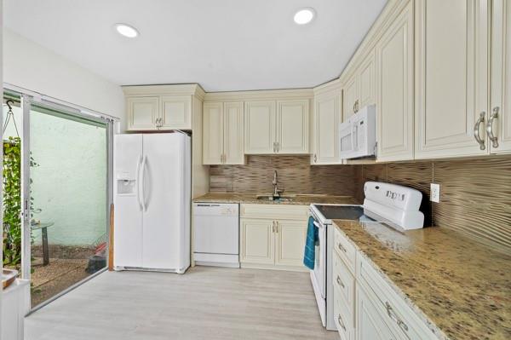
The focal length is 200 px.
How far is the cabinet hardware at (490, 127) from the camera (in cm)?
73.0
